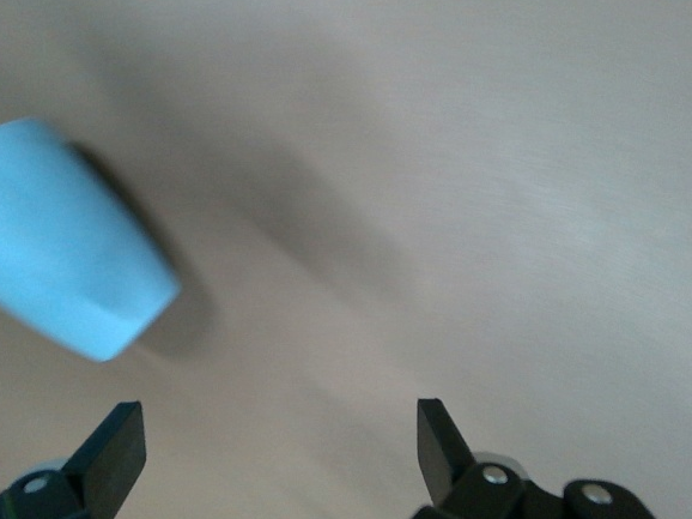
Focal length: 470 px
From the tips of the fingers, how far is it to the light-blue cup at (x=25, y=223)? In metres, please. Roughly is fine. 0.13 meters.
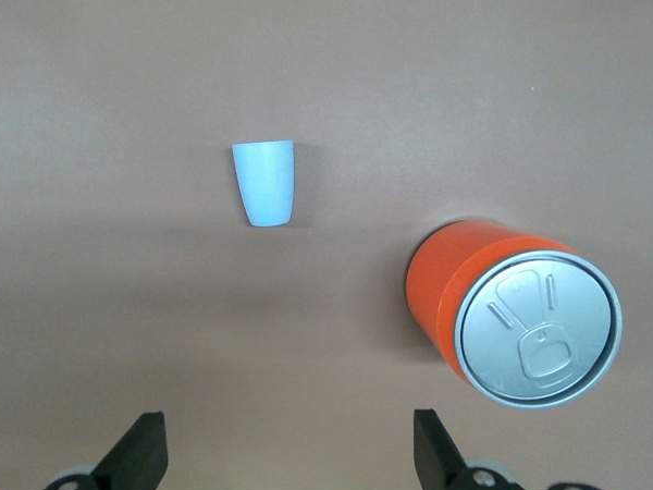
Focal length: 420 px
From the tips of the fingers, how far is it to the light-blue cup at (x=263, y=162)? In metres, please. Roughly is fine. 0.39 meters.
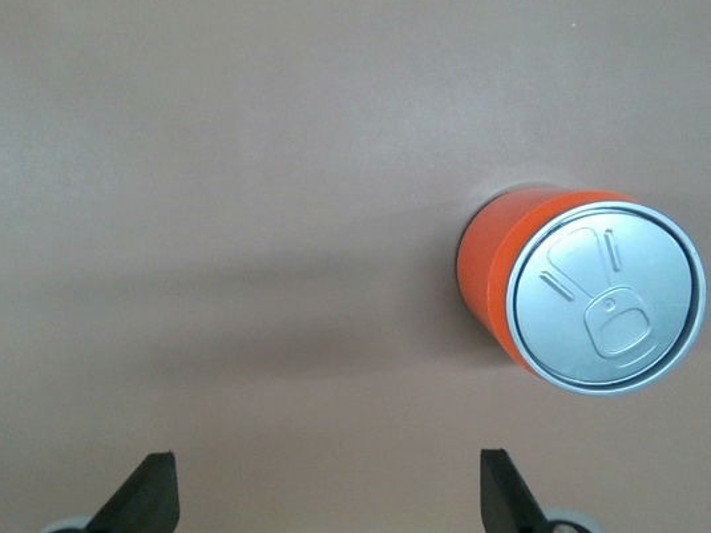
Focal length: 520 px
From the tips of the fingers, how far is it to the can at (x=586, y=281)? In metres, please. Roughly is fine. 0.33 meters.
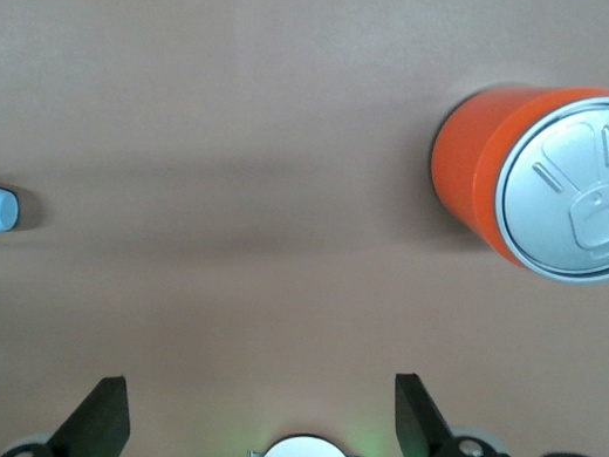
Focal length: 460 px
From the tips of the fingers, how far is it to the can at (x=551, y=172)? In metres, please. Roughly is fine. 0.34 meters.
